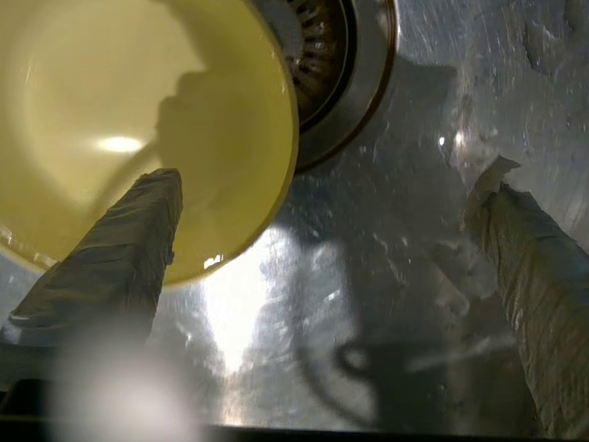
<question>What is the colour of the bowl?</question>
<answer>Pale yellow</answer>
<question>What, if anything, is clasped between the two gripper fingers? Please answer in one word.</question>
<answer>Nothing</answer>
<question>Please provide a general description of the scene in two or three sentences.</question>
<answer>The photograph looks down into a wet, shiny metal sink, where a round yellow bowl rests beside and partly over a drain. Two gripper fingers wrapped in greyish tape extend into view from the left and right, spread apart. Bright reflections and dark shadows fall across the metal surface.</answer>
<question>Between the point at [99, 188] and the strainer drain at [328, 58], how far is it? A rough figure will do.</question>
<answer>Straight line: 10 centimeters.</answer>
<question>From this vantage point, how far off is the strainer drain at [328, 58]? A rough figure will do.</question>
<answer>I'd estimate 17 centimeters.</answer>
